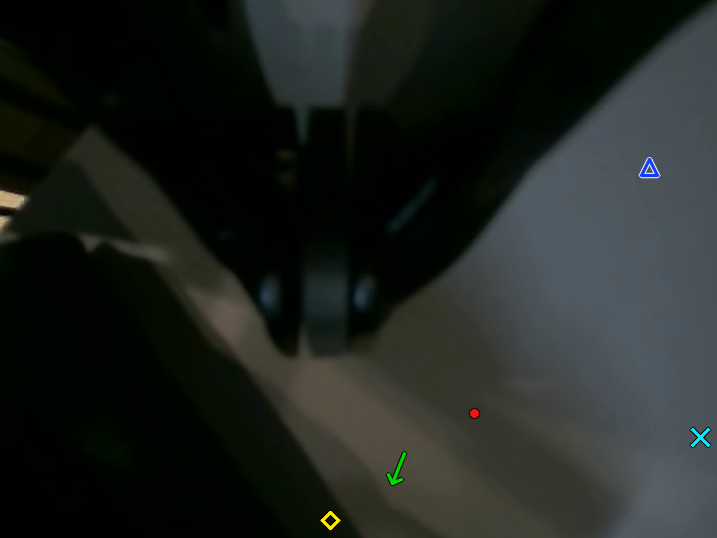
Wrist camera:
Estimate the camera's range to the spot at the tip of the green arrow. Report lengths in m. 0.126 m
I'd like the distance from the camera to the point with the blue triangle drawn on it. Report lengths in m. 0.123 m
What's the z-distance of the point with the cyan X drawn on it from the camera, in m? 0.117 m
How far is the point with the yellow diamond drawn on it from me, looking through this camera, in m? 0.127 m
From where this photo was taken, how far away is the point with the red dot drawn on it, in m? 0.124 m
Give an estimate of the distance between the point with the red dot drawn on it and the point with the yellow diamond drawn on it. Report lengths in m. 0.040 m
